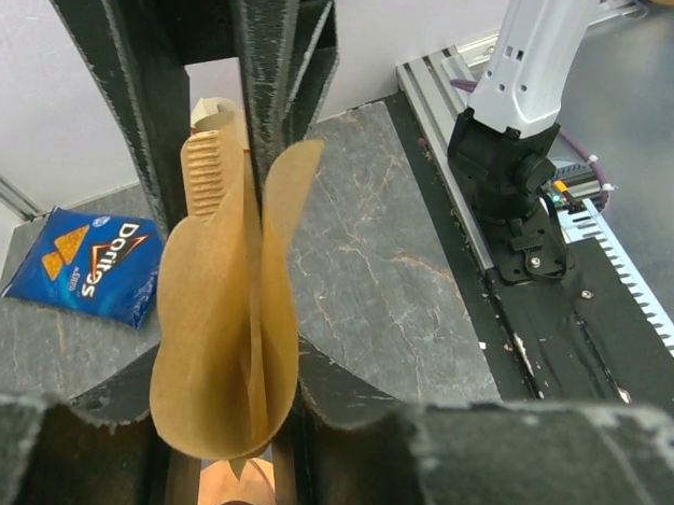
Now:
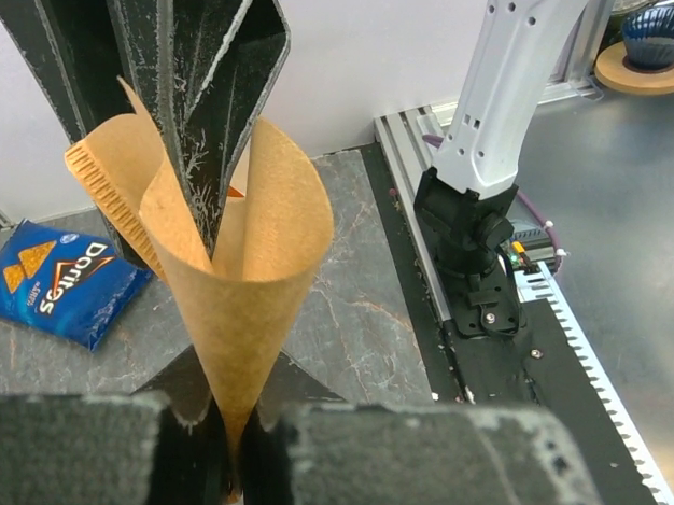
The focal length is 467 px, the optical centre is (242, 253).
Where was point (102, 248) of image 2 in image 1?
[135, 228]
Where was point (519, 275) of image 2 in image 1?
[563, 215]
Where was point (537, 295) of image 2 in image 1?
[584, 234]
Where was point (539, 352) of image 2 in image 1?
[590, 292]
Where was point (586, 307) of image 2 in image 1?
[637, 242]
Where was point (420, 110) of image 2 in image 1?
[445, 52]
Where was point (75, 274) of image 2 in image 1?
[112, 255]
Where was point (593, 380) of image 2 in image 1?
[650, 316]
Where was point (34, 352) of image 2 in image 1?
[82, 335]
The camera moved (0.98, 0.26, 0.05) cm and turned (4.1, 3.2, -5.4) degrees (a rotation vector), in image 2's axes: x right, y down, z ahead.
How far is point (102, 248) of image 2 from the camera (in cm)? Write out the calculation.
In image 1: (135, 228)
Lens distortion: small
With the camera's turn undone = (135, 228) rotated by (-4.1, -3.2, 5.4) degrees = (109, 250)
Disparity in x = 109 − 102 = 7 px, too small to triangulate
Estimated depth ≈ 69.8 cm
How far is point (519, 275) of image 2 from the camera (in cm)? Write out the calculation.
In image 1: (563, 215)
Lens distortion: small
With the camera's turn undone = (563, 215) rotated by (-4.1, -3.2, 5.4) degrees = (526, 277)
Disparity in x = 526 − 519 = 7 px, too small to triangulate
Estimated depth ≈ 53.3 cm
